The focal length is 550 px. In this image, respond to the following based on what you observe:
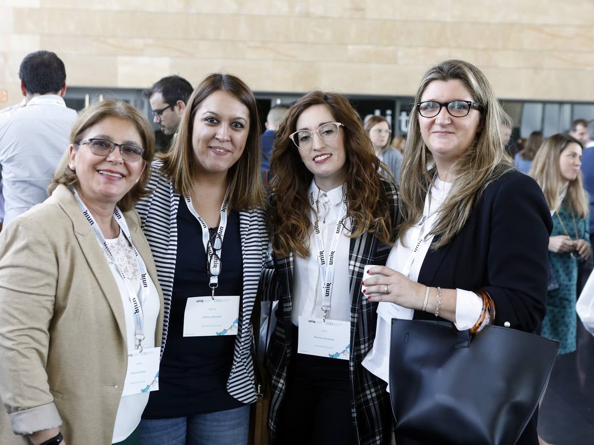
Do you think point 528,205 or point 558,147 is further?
point 558,147

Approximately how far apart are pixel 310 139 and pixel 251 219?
416mm

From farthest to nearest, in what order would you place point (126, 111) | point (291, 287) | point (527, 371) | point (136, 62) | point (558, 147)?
point (136, 62)
point (558, 147)
point (291, 287)
point (126, 111)
point (527, 371)

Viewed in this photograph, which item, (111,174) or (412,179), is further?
(412,179)

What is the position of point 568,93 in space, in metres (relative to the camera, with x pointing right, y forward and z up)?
(5.45, 10.98, 2.60)

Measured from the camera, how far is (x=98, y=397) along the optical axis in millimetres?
1669

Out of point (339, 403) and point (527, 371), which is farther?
point (339, 403)

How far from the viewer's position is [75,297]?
1.61 meters

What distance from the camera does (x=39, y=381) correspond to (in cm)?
153

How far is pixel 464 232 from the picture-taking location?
1838 mm

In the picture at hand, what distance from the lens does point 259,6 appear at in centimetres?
1054

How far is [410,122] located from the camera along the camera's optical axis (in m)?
2.20

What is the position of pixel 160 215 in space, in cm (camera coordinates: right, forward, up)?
(-52, 210, 3)

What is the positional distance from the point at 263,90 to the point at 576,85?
627 cm

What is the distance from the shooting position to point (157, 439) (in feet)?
6.67

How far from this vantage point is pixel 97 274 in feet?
5.48

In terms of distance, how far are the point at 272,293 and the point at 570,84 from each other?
35.3 ft

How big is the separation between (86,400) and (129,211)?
2.24ft

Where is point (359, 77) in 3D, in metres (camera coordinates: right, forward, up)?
(1.22, 10.76, 2.86)

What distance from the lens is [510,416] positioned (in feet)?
5.23

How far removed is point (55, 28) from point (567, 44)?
390 inches

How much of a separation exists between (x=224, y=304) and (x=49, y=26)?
393 inches

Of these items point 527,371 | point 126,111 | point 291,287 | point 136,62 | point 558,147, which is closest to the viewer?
point 527,371
